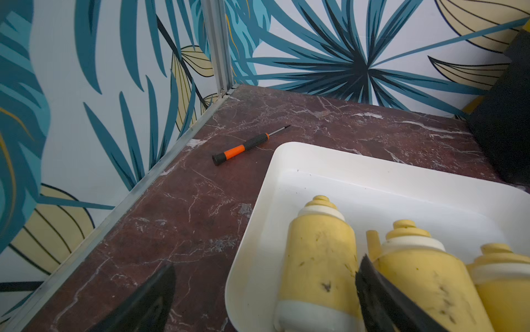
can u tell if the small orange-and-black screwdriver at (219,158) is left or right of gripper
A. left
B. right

A

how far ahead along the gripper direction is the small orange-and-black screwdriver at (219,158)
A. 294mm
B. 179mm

B

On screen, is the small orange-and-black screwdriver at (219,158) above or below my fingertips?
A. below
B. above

B

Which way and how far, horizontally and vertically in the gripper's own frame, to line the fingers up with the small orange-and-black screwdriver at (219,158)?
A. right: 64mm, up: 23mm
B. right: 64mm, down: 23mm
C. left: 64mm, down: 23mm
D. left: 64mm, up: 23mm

C

